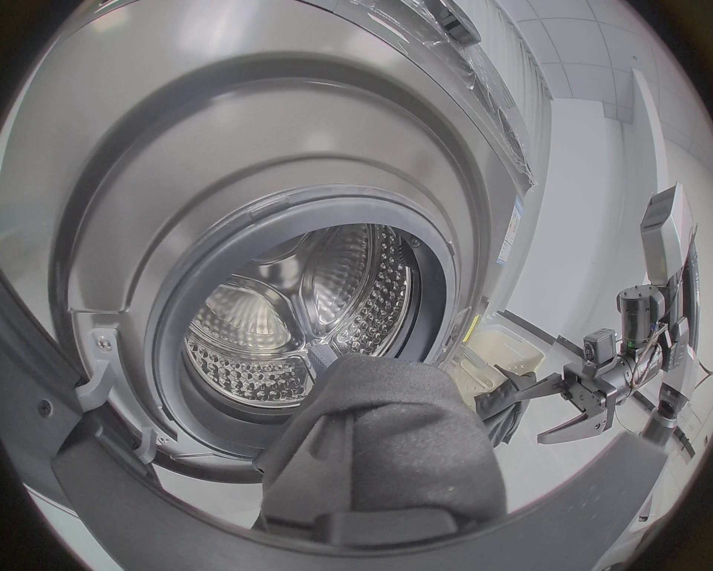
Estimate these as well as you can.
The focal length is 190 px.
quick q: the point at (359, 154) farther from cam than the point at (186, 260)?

Yes

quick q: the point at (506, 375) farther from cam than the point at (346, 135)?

Yes

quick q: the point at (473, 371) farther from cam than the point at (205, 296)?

Yes

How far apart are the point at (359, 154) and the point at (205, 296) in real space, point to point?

Just about 116 millimetres.

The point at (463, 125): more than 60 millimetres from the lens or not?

Yes

